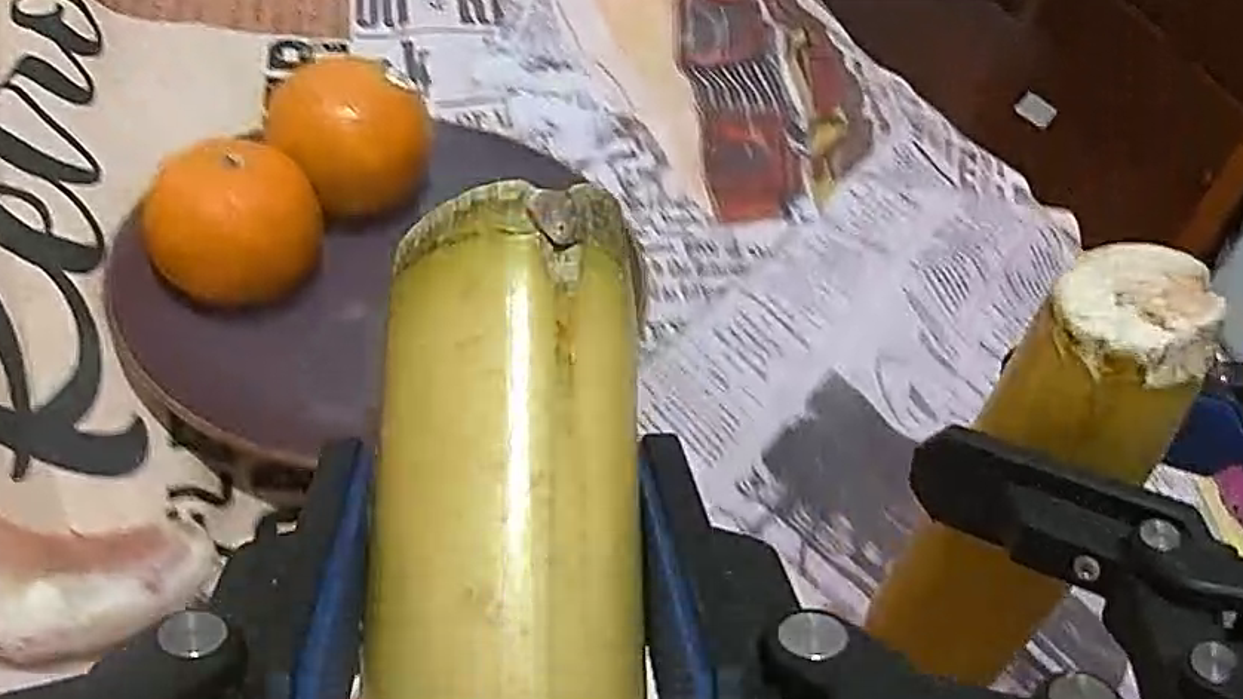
How wide is the tangerine near (x=229, y=207), for grasping purposes? In cm, please.
about 6.3 cm
In this picture, how far from the camera is the dark round plate? In cm, please.
about 28.7 cm
How far back from the lens is the tangerine near (x=229, y=207)? In cm, please.
about 29.4 cm
